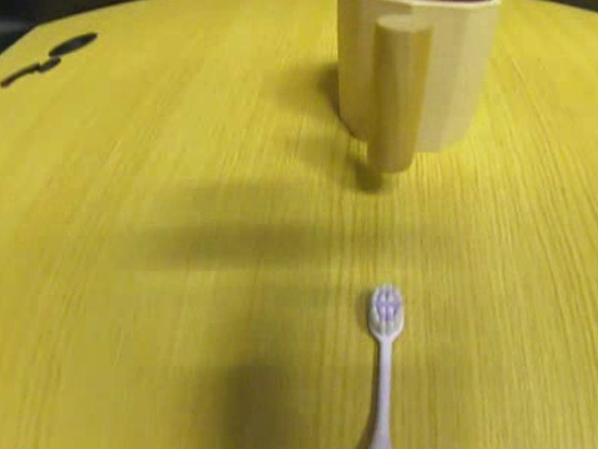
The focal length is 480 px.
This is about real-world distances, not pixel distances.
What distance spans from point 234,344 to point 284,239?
0.192 ft

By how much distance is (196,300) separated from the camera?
0.186m

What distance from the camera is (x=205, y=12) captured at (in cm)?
42.6

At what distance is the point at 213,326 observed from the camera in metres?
0.177

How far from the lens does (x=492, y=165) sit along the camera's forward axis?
0.239m

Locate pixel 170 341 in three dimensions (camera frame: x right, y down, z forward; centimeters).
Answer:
(-5.0, 4.9, 17.3)

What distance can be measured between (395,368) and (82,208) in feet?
0.593

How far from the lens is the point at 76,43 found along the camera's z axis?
419 millimetres

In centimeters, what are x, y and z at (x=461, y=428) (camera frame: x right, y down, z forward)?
(5.6, 7.8, 14.2)

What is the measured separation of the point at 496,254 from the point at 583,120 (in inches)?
6.43

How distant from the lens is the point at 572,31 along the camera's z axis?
1.275 ft

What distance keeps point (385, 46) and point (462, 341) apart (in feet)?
0.426

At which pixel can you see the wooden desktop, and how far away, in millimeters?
(65, 316), 185 millimeters

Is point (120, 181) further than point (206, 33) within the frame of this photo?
No

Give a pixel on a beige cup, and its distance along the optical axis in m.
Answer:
[418,64], 0.166 m

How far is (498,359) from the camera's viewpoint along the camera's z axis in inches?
6.30

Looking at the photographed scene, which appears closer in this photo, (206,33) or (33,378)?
(33,378)

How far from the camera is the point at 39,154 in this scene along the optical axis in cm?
27.6

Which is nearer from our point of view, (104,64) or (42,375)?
(42,375)
